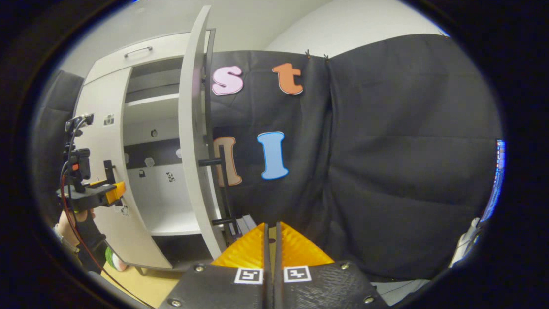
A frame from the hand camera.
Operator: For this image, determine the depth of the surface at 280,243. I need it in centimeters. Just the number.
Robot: 10.0
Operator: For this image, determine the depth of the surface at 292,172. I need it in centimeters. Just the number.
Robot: 75.1
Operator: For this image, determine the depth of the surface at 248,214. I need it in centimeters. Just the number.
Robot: 71.1
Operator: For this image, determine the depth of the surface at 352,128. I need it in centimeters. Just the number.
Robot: 65.7
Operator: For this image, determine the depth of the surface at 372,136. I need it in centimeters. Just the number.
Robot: 57.2
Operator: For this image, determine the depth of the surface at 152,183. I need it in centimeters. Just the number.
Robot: 50.8
